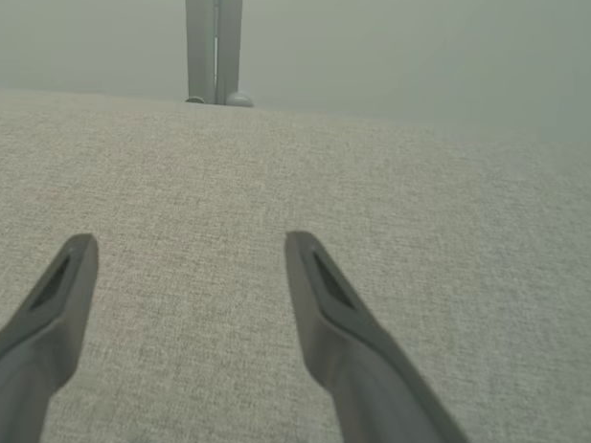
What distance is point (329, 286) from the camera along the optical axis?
0.319 feet

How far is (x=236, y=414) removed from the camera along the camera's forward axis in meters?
0.152

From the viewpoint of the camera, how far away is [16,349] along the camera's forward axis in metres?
0.068

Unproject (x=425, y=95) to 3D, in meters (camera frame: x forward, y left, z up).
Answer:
(0.627, -0.153, 0.154)

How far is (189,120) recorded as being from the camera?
0.309 metres

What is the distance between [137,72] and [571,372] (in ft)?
1.890

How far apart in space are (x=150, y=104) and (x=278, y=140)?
0.323ft

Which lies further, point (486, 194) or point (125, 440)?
point (486, 194)

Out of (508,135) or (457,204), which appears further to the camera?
(508,135)

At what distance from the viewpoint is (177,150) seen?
0.273m

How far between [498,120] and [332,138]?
0.404m

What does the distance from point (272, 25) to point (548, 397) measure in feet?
1.669

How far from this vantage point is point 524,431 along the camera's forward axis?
0.170 m

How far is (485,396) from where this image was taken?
0.177 metres

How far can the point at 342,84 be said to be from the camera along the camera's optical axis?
62.2 cm

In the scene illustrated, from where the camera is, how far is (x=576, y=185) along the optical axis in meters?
0.299

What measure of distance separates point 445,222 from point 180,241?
12.7 cm

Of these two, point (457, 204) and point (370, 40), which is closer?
point (457, 204)

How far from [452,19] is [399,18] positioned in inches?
2.16

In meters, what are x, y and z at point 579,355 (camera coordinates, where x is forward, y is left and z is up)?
(0.199, -0.100, -0.048)

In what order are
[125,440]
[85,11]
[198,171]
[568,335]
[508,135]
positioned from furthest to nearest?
1. [85,11]
2. [508,135]
3. [198,171]
4. [568,335]
5. [125,440]

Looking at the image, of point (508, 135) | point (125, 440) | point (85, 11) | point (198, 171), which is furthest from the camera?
point (85, 11)

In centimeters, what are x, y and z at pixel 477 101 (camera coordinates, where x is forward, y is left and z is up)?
(63.1, -21.1, 14.4)
